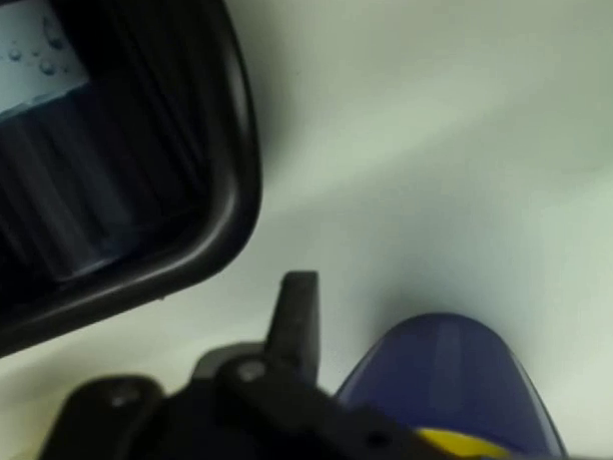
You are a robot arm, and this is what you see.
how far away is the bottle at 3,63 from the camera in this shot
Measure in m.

Roughly 0.197 metres.

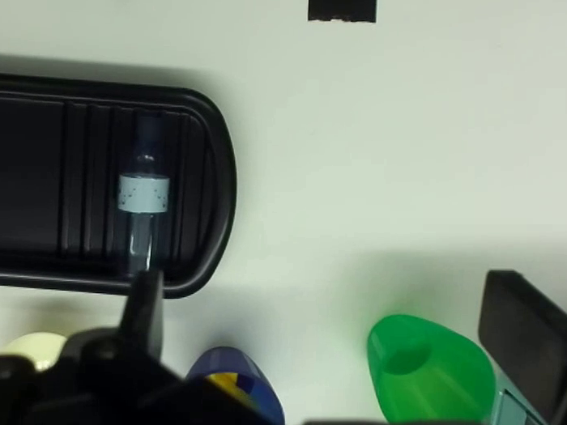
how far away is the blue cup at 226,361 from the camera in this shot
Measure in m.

Roughly 0.450 metres.

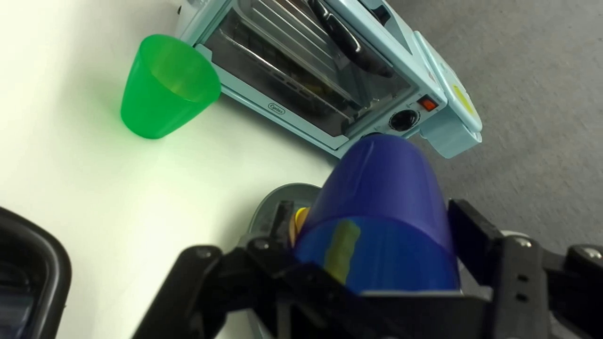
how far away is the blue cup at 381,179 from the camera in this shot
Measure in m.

Roughly 0.149 metres.

